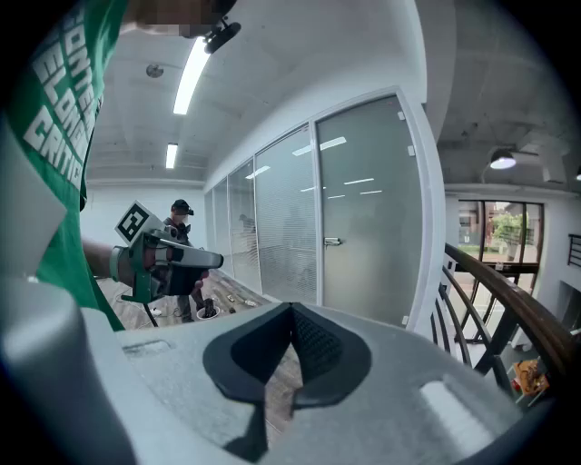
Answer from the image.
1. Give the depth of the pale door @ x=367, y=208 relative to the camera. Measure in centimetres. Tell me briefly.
From where the picture was taken, the pale door @ x=367, y=208 is about 107.8 centimetres away.
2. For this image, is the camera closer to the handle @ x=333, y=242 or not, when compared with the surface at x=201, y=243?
yes
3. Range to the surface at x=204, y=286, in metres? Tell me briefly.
Relative to the camera, the surface at x=204, y=286 sits at a depth of 2.501 metres.
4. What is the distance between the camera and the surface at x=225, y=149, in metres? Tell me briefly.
From the viewpoint of this photo, the surface at x=225, y=149 is 2.856 metres away.
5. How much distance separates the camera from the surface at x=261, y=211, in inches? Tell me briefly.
Relative to the camera, the surface at x=261, y=211 sits at a depth of 78.6 inches.
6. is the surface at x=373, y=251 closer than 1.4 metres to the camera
yes
